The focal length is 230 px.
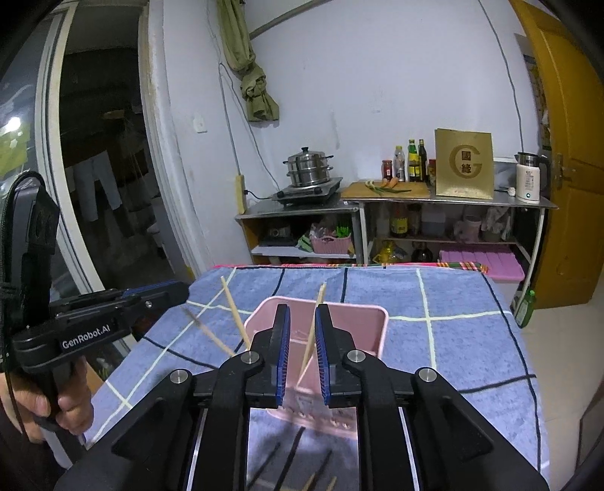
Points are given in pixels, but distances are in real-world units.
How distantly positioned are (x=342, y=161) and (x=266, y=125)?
24.81 inches

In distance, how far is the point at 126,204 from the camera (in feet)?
8.073

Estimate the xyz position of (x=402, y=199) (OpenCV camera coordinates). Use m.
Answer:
(0.463, -0.244, 0.969)

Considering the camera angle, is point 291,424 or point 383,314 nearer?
point 383,314

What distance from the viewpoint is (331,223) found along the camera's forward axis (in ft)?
4.095

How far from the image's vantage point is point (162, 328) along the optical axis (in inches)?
18.44

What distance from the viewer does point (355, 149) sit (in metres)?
1.383

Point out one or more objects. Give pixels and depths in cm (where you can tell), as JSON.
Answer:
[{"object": "pink box", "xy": [373, 332], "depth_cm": 24.2}, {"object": "leaning chopstick", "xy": [311, 332]}]

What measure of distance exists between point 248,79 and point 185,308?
1519 mm

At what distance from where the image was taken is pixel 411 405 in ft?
0.185

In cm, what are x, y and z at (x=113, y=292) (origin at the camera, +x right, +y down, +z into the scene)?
(-15.8, 3.3, 14.7)

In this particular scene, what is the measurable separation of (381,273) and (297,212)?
0.774m

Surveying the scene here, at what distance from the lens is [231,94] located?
122.2 centimetres

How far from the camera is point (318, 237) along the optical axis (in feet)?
4.153

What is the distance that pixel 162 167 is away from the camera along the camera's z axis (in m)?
1.019

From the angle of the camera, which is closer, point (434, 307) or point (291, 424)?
point (291, 424)

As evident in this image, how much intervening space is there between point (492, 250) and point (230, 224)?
1.649 m

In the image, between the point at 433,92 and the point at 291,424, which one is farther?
the point at 433,92
